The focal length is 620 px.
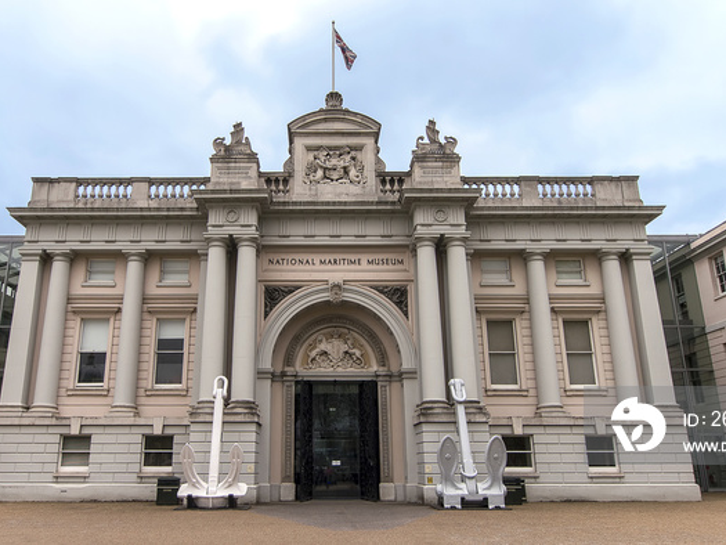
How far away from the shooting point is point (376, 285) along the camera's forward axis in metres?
18.3

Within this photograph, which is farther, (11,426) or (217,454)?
(11,426)

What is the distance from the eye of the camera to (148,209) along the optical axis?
18397 millimetres

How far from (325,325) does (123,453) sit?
6.61 meters

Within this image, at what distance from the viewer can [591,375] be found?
1832cm

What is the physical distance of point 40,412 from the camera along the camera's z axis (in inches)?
673

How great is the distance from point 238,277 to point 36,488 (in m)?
7.72

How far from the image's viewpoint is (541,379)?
58.2ft

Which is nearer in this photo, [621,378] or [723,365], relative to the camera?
[621,378]

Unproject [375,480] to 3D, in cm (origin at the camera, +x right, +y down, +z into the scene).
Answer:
(34, 571, 1695)

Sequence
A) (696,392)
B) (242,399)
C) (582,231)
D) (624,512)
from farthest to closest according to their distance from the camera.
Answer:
(696,392) > (582,231) > (242,399) > (624,512)

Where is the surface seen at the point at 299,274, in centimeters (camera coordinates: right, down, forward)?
(-189, 6, 1835)

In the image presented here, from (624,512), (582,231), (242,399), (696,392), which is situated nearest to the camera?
(624,512)

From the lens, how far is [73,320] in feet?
60.4

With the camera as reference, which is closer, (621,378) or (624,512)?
(624,512)

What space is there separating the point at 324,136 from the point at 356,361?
704cm

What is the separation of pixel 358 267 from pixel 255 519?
27.5 ft

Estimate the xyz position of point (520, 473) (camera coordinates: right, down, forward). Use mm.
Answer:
(4331, 5525, 16939)

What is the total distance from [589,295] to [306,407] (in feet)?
30.3

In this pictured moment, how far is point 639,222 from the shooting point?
62.6 feet

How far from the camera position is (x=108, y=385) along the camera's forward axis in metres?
17.8

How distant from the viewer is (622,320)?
59.9ft

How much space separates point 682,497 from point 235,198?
1462 cm
